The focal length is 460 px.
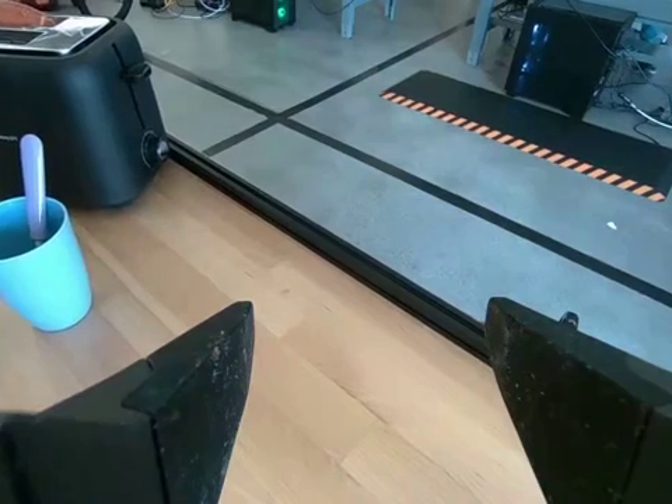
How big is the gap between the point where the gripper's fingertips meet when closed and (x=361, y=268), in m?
0.344

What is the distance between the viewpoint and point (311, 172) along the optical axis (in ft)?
6.639

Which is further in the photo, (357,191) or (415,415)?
(357,191)

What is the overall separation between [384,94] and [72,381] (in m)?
2.507

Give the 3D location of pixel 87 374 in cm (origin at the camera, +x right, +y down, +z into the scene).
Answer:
(-20.8, 10.3, 37.1)

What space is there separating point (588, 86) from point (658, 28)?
0.436 meters

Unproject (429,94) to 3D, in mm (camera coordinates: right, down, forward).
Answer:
(534, -907, 2621)

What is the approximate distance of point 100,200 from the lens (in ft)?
1.611

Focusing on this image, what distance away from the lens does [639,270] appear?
1678 mm

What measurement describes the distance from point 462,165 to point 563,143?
596 mm

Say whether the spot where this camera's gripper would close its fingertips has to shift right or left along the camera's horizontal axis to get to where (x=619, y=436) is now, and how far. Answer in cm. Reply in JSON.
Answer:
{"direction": "right", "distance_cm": 3.3}

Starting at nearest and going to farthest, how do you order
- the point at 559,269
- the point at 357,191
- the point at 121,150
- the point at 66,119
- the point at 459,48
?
1. the point at 66,119
2. the point at 121,150
3. the point at 559,269
4. the point at 357,191
5. the point at 459,48

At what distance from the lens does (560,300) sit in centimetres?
156.0

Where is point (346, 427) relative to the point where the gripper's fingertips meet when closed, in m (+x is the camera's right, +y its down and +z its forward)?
(0.001, 0.117, 0.239)

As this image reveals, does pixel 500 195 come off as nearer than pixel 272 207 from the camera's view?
No

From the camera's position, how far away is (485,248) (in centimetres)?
172.9

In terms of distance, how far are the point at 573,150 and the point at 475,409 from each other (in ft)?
7.384

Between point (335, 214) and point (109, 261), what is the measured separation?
1.389m

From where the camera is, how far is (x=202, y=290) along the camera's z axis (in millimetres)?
441

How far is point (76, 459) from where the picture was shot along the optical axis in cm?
4.3

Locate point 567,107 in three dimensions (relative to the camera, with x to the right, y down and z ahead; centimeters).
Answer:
(127.9, -80.0, 252.8)

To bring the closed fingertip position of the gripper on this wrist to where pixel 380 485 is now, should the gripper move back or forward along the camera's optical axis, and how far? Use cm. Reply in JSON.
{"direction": "forward", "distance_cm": 21.0}

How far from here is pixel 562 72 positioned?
2468 millimetres

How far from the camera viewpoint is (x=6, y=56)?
0.398 meters

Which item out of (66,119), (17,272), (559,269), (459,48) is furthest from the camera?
(459,48)

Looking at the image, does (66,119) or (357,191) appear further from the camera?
(357,191)

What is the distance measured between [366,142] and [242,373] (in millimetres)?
2221
